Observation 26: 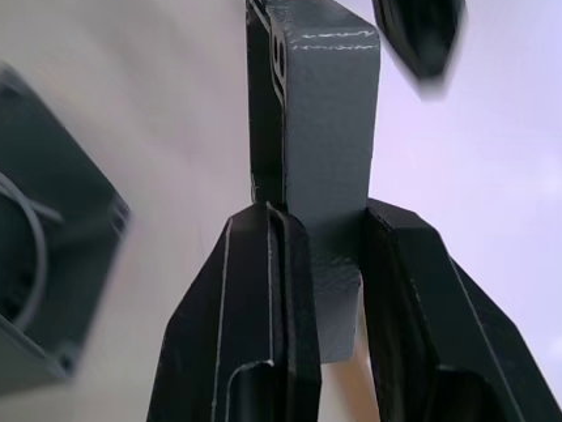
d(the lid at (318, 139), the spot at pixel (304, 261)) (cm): 2.2
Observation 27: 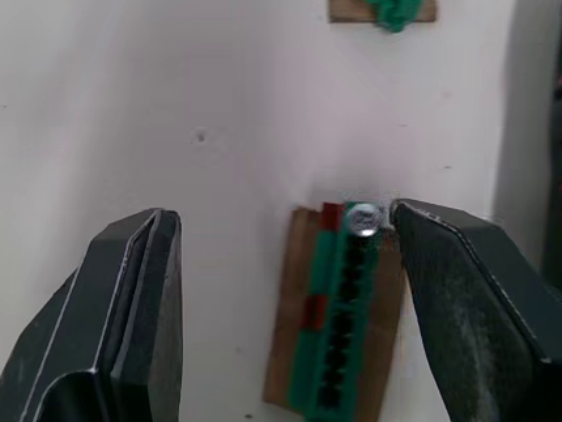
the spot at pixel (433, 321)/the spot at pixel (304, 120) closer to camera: spot at pixel (433, 321)
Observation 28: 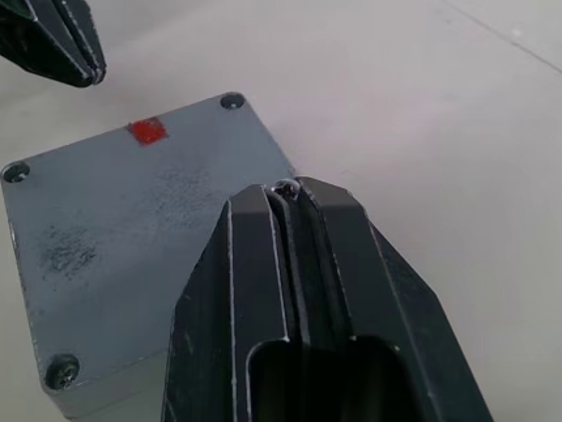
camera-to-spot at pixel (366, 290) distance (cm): 6.5
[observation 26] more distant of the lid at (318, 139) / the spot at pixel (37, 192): spot at pixel (37, 192)
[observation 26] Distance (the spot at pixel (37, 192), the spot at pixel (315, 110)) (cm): 14.7
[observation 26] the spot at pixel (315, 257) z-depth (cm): 9.2
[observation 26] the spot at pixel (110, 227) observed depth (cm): 19.5
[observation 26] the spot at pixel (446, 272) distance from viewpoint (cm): 7.4
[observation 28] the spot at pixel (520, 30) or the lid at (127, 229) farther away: spot at pixel (520, 30)
